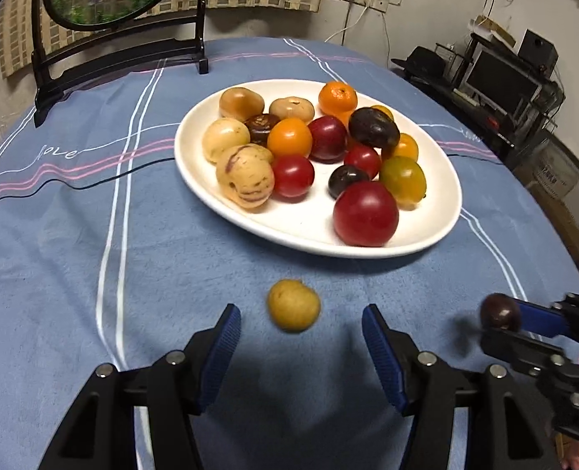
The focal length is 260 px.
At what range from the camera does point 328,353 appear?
0.127 meters

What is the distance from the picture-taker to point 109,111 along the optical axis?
25.3 centimetres

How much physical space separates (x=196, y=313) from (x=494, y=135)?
1.087m

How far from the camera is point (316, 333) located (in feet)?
0.439

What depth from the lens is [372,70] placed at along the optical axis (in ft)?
1.443

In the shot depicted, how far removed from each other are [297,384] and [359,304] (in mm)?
61

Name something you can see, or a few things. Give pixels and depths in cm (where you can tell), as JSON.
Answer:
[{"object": "small yellow-green fruit", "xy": [293, 306], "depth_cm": 12.4}, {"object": "white oval plate", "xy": [442, 228], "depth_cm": 15.6}, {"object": "tablecloth", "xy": [71, 236]}]

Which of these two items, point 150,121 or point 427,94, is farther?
point 427,94

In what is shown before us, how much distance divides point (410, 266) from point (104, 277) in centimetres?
20.7

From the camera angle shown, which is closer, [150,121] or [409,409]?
[409,409]

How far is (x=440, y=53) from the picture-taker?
98.0 cm

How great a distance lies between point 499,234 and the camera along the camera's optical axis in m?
0.204

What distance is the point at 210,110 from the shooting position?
0.721 ft

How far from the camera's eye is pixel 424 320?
14.4 cm

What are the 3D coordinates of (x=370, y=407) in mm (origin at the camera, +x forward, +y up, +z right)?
(109, -92, 43)

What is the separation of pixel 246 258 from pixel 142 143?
0.570 ft

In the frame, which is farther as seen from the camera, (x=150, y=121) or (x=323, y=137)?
(x=150, y=121)

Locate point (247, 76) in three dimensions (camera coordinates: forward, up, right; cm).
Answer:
(35.1, 25.5, -7.0)
